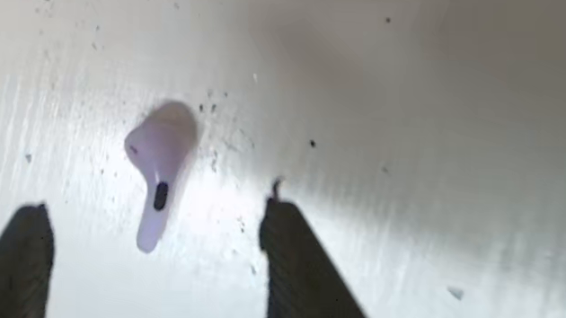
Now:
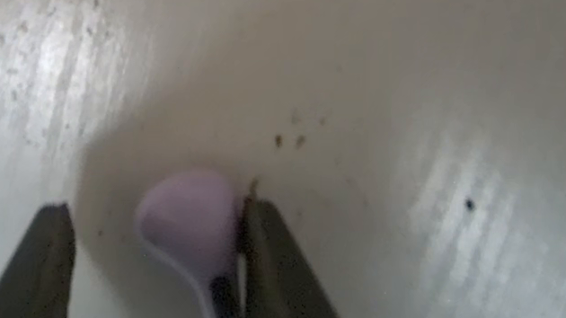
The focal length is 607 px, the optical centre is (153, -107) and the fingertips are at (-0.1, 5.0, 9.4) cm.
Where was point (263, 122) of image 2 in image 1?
[192, 97]
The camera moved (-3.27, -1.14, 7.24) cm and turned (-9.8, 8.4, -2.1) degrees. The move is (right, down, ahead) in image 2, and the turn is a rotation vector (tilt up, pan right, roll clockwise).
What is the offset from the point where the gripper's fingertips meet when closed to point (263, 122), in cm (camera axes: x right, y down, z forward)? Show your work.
In image 1: (192, 97)
Lens distortion: small
With the camera's turn undone = (192, 97) rotated by (9.8, -8.4, 2.1) degrees = (98, -13)
Parallax in x = 98 - 263 = -165 px
Pixels from centre = 98 - 153 = -55 px
Depth = (focal length * move right - pixels from centre * move ahead) / parallax = (607 * (-3.27) - (-55) * 7.24) / (-165) = (-1984.89 - (-398.2)) / (-165) = -1586.69 / (-165) = 9.6 cm
Right of the camera ~ 1.7 cm
Down from the camera ~ 3.4 cm
Offset = (right, down, depth) - fingertips = (1.7, 3.4, 9.6) - (-0.1, 5.0, 9.4) = (1.8, -1.6, 0.2) cm
Between the fingers? maybe
